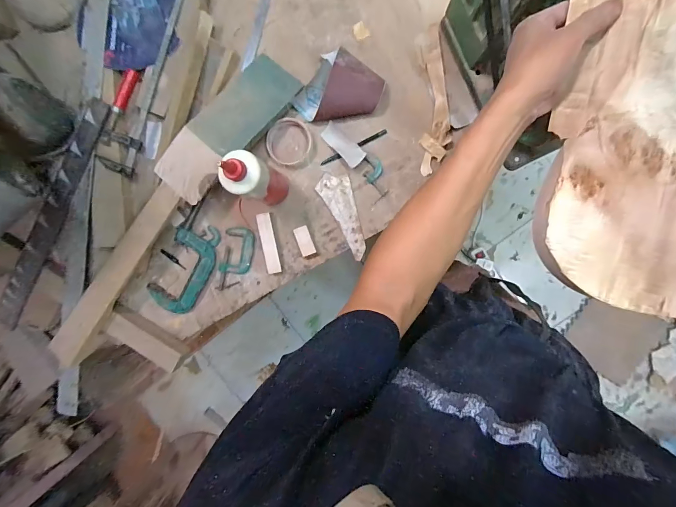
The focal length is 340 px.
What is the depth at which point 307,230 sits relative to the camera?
65.8 cm

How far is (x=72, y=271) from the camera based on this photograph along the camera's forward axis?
2.223 ft

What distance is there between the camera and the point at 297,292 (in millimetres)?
1435

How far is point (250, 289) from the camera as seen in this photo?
0.69 meters

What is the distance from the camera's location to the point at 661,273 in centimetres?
33.0

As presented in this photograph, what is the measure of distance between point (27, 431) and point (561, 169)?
159.3cm

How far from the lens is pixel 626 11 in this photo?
0.32 meters

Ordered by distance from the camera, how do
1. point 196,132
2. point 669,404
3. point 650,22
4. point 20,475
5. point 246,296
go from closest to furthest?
point 650,22
point 196,132
point 246,296
point 20,475
point 669,404

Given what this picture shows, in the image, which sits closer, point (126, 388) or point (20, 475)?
point (20, 475)

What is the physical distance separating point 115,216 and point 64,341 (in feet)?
0.83

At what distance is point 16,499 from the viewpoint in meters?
1.02

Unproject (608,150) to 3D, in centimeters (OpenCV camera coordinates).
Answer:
(26.2, -10.0, 32.7)

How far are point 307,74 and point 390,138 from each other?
0.20 meters

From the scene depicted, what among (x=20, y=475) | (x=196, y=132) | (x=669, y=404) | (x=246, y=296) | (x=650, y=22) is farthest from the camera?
(x=669, y=404)

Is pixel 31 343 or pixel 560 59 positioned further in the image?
pixel 31 343

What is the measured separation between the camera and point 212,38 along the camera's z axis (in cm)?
64.1

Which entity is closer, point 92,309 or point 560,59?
point 560,59

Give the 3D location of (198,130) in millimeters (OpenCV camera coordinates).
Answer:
(-256, -224, 617)

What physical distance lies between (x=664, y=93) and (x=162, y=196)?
69.5 cm

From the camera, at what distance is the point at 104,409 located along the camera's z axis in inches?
52.76

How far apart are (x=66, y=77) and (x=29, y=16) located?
14.0 cm

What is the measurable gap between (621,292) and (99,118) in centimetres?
85.6

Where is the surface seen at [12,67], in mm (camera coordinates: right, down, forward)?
(-656, -374, 681)
